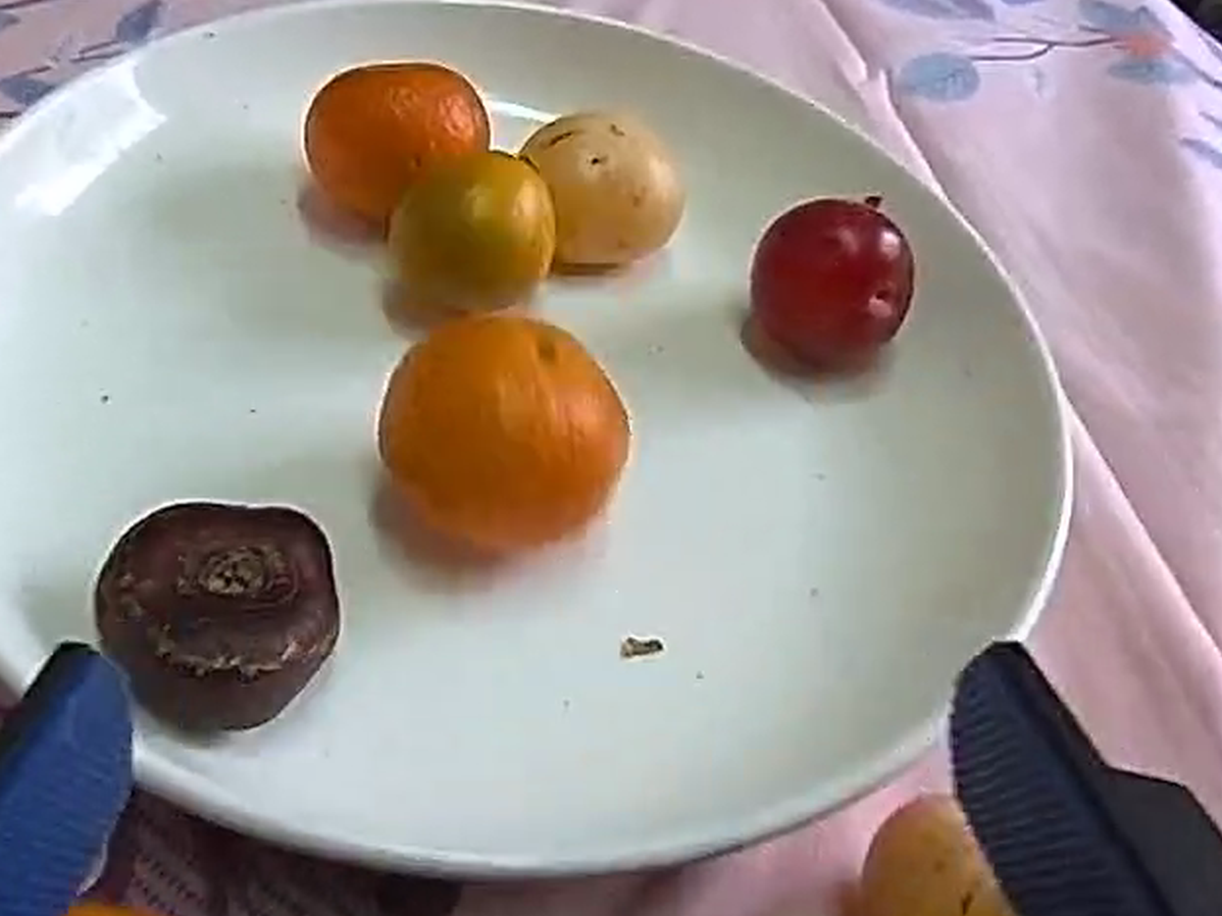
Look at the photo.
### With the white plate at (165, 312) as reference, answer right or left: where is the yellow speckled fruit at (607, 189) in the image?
right

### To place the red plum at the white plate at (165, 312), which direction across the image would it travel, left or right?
left

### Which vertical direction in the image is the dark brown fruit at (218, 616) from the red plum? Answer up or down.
down

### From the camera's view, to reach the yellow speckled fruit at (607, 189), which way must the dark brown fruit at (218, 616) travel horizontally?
right

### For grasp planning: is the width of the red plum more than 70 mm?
no

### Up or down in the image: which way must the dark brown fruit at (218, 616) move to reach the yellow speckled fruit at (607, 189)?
up

